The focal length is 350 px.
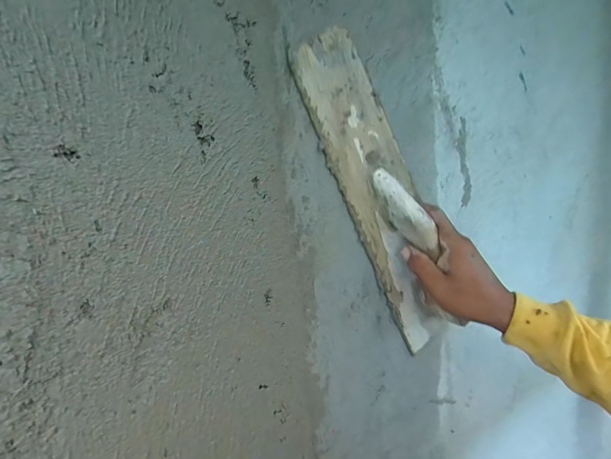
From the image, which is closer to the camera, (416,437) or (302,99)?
(302,99)

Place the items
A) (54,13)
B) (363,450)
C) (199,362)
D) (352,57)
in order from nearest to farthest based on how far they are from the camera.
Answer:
(54,13)
(199,362)
(352,57)
(363,450)

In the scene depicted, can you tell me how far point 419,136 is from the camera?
436 millimetres

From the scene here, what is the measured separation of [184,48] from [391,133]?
232 millimetres

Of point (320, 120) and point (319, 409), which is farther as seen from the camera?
point (319, 409)

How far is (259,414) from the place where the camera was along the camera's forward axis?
36.6 cm

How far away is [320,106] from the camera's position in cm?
35.6

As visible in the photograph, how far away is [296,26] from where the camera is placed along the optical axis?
33.9 centimetres

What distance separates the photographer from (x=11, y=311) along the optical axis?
25.3cm

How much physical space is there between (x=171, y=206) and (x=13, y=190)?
0.102m

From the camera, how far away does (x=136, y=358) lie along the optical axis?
0.989 feet

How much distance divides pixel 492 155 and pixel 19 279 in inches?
22.06

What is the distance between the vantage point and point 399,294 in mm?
436

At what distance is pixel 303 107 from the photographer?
1.153 feet

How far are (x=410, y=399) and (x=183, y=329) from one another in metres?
0.329

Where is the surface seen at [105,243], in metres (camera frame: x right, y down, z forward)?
(-0.155, 0.011, 0.280)

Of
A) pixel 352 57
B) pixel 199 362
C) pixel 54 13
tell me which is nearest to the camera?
pixel 54 13

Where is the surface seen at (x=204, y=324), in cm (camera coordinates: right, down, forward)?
(-9.2, 8.7, 32.6)

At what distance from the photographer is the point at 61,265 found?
0.266 metres

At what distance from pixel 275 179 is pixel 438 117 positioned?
0.807ft

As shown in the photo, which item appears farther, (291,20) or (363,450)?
(363,450)

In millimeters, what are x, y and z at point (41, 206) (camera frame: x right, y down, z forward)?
(-186, -16, 256)

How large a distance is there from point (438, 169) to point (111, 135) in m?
0.372
